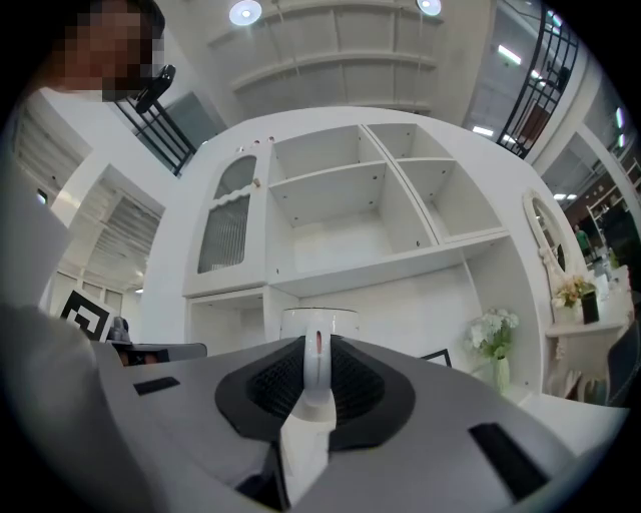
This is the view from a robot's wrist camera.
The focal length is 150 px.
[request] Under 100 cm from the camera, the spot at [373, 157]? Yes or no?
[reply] yes
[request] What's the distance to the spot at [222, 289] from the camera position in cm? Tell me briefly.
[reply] Maybe 33.5 cm.
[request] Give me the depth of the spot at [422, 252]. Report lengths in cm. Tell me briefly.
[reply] Around 30.0 cm.
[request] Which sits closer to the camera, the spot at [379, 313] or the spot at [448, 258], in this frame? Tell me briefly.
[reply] The spot at [448, 258], I think.
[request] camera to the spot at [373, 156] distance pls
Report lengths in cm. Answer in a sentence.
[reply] The spot at [373, 156] sits about 51.0 cm away.
